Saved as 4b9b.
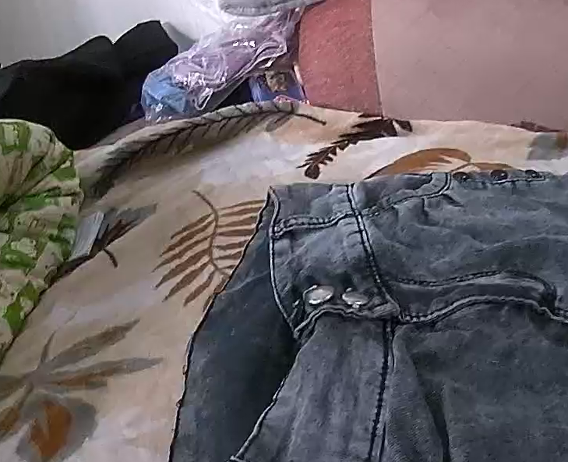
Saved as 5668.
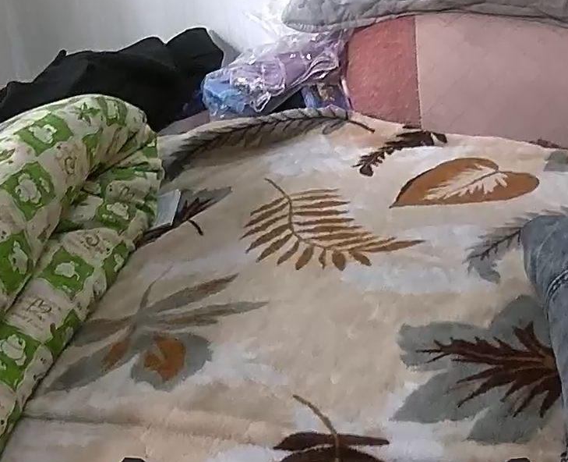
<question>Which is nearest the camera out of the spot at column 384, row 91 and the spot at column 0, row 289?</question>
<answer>the spot at column 0, row 289</answer>
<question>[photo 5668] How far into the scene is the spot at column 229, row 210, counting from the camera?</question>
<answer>0.499 m</answer>
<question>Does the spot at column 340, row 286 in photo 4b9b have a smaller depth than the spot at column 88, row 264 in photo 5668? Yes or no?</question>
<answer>yes</answer>
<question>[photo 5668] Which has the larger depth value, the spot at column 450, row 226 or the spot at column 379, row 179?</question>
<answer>the spot at column 379, row 179</answer>
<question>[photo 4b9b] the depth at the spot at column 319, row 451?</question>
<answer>0.172 m</answer>
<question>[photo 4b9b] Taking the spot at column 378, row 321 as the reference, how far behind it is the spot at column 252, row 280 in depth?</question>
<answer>0.075 m</answer>
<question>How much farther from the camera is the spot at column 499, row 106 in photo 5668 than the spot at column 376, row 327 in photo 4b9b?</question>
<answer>0.344 m</answer>
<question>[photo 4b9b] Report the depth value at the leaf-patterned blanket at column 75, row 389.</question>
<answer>0.278 m</answer>
